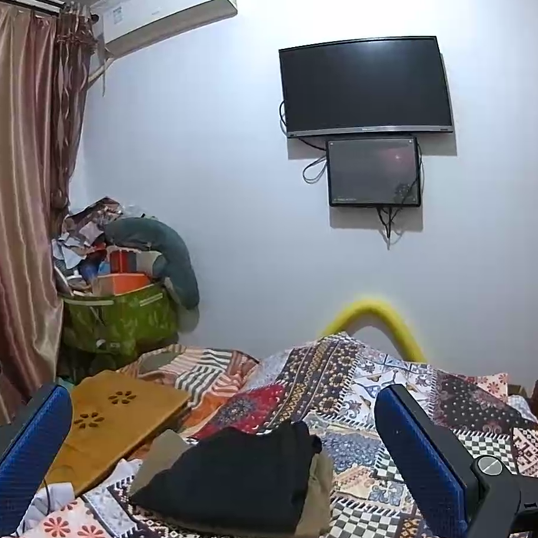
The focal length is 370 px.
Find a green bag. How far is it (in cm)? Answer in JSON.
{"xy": [122, 326], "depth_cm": 166.5}
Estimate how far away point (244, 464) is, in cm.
52.0
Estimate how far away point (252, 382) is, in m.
0.945
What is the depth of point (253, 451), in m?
0.559
